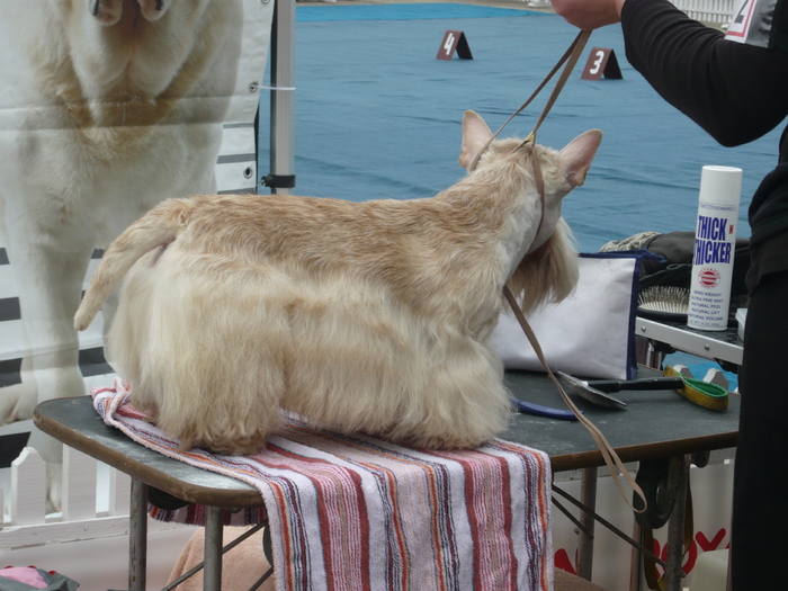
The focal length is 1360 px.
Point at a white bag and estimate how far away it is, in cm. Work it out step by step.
Pixel: (582, 323)
Edges: (507, 368), (646, 253)
Span in pixels = √((646 − 507)² + (368 − 253)²) = 180 px
Actual span ≈ 27.1 cm
Distance from the camera = focal length × actual span / span in pixels = 1360 × 27.1 / 180 = 204.8 cm
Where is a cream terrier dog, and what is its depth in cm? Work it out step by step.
Pixel: (340, 301)
Edges: (110, 350), (570, 251)
Span in pixels = √((570 − 110)² + (350 − 251)²) = 471 px
Actual span ≈ 55.5 cm
Distance from the camera = focal length × actual span / span in pixels = 1360 × 55.5 / 471 = 160.3 cm
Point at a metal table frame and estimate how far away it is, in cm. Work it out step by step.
Pixel: (552, 437)
Edges: (45, 431), (732, 426)
Span in pixels = √((732 − 45)² + (431 − 426)²) = 687 px
Actual span ≈ 88.8 cm
Distance from the camera = focal length × actual span / span in pixels = 1360 × 88.8 / 687 = 175.8 cm
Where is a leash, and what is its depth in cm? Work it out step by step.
Pixel: (510, 297)
Edges: (537, 88), (635, 510)
Span in pixels = √((635 − 537)² + (510 − 88)²) = 433 px
Actual span ≈ 53.9 cm
Distance from the camera = focal length × actual span / span in pixels = 1360 × 53.9 / 433 = 169.3 cm
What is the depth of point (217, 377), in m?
1.537
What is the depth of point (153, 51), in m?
2.304
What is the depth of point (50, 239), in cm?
230.6
